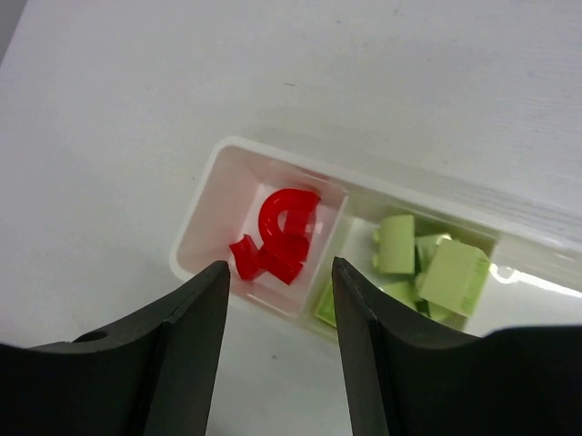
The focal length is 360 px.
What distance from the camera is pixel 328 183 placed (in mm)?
220

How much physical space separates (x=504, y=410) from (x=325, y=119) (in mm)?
265

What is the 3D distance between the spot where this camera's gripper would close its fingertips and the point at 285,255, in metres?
0.104

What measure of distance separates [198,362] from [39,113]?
0.427 m

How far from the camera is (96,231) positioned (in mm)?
339

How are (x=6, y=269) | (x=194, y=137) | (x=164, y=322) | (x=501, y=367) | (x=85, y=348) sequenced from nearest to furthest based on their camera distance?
(x=501, y=367) → (x=85, y=348) → (x=164, y=322) → (x=194, y=137) → (x=6, y=269)

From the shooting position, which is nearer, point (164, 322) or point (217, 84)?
point (164, 322)

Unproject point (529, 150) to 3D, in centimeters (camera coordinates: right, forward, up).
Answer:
(15.2, 22.9, 4.5)

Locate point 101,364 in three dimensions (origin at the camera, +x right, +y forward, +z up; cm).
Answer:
(-2.7, 5.0, -2.0)

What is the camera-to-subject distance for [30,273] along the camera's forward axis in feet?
1.178

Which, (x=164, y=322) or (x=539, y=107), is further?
(x=539, y=107)

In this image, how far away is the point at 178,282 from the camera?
0.981 feet

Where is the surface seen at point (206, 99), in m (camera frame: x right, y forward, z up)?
(-0.077, 0.323, 0.109)

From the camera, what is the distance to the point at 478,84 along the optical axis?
246mm

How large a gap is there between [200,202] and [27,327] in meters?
0.257

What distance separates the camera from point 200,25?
13.45 inches

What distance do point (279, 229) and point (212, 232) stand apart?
0.048 m

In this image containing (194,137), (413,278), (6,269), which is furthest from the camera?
(6,269)

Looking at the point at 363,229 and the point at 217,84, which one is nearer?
the point at 363,229

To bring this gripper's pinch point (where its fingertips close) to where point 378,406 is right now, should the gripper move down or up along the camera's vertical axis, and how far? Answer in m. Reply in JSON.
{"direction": "down", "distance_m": 0.017}

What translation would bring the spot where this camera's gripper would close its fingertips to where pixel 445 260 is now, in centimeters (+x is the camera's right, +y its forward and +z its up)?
(7.8, 2.3, 0.0)

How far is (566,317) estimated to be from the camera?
8.09 inches

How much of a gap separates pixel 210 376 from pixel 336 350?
5.95 inches

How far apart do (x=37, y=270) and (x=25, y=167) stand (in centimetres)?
12.0

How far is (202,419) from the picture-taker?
0.103 m

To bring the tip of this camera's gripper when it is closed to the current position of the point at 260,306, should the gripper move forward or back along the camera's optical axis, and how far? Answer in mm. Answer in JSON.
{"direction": "forward", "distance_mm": 63}

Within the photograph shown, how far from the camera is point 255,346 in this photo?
0.876 feet
